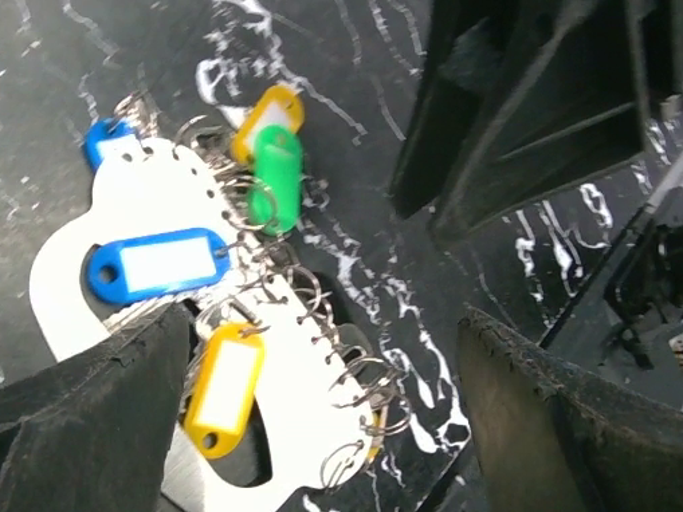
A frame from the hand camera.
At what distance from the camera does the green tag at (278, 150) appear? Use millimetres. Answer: The green tag at (278, 150) sits about 248 millimetres away.
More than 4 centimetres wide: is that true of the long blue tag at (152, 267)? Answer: No
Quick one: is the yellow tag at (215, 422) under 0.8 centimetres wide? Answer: No
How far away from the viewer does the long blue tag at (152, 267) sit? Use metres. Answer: I'd estimate 0.198 metres.
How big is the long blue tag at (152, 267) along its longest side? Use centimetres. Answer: 4.8 centimetres end to end.
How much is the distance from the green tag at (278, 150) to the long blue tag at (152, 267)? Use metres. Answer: About 0.079 metres, straight-line.
